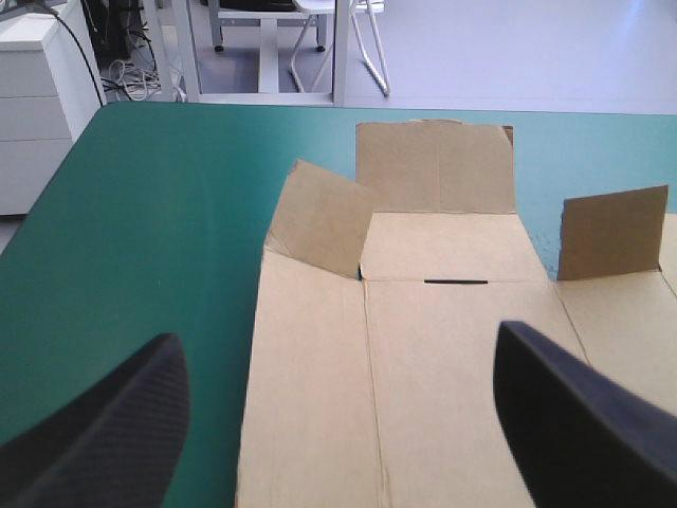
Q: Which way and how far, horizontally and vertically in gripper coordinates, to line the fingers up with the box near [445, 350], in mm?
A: 95 mm to the right and 181 mm down
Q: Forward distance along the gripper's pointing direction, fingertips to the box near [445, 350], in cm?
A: around 27 cm
